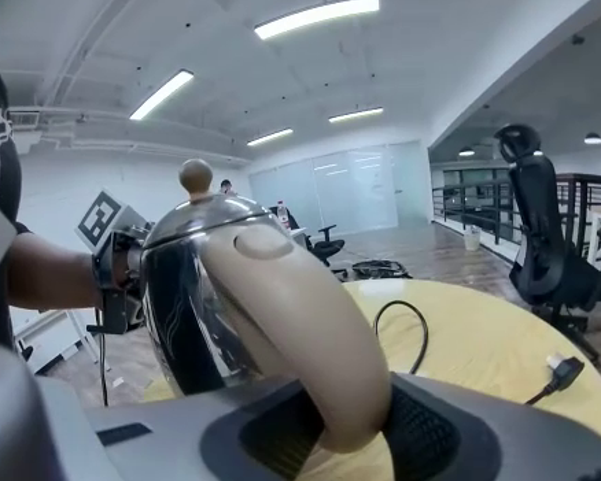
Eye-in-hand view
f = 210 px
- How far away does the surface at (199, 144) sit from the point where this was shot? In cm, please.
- 474 centimetres.
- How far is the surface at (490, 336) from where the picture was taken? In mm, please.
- 170 millimetres.
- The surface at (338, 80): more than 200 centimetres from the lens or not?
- Yes.
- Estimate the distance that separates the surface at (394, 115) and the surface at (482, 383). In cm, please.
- 592 centimetres.
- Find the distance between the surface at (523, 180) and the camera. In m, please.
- 0.60 metres.
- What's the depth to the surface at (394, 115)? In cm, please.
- 454 centimetres.
